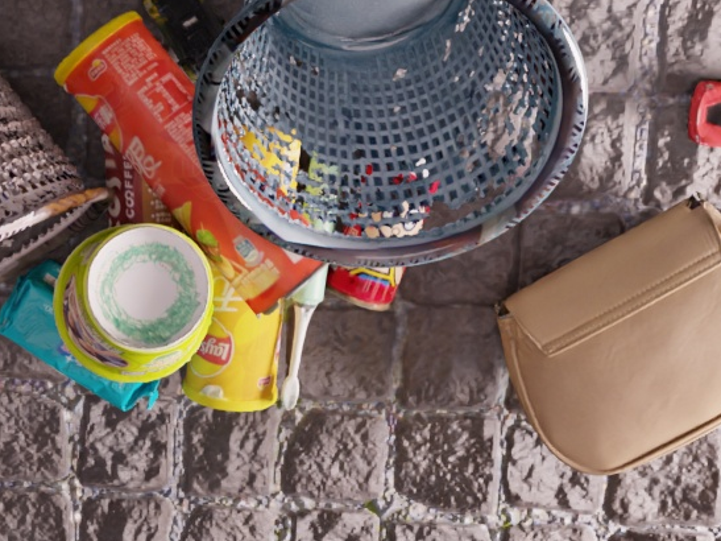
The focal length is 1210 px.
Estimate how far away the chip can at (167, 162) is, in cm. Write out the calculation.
Edges: (86, 37), (293, 292)
True size across the view: about 22.0 cm
Size in the image = sqrt((293 - 86)^2 + (292 - 37)^2) = 328 px
Depth = focal length * true size / size in the image = 1210 * 22.0 / 328 = 81.2 cm
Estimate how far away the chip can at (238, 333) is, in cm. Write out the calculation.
Edges: (212, 252), (214, 409)
True size across the view: about 11.6 cm
Size in the image = sqrt((214 - 212)^2 + (409 - 252)^2) = 157 px
Depth = focal length * true size / size in the image = 1210 * 11.6 / 157 = 89.4 cm
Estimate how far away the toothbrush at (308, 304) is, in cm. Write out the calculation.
Edges: (328, 222), (281, 408)
True size across the view: about 13.9 cm
Size in the image = sqrt((328 - 281)^2 + (408 - 222)^2) = 192 px
Depth = focal length * true size / size in the image = 1210 * 13.9 / 192 = 87.6 cm
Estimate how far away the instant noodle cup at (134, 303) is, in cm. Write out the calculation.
Edges: (53, 300), (214, 300)
True size across the view: about 10.5 cm
Size in the image = 214 - 53 = 161 px
Depth = focal length * true size / size in the image = 1210 * 10.5 / 161 = 78.9 cm
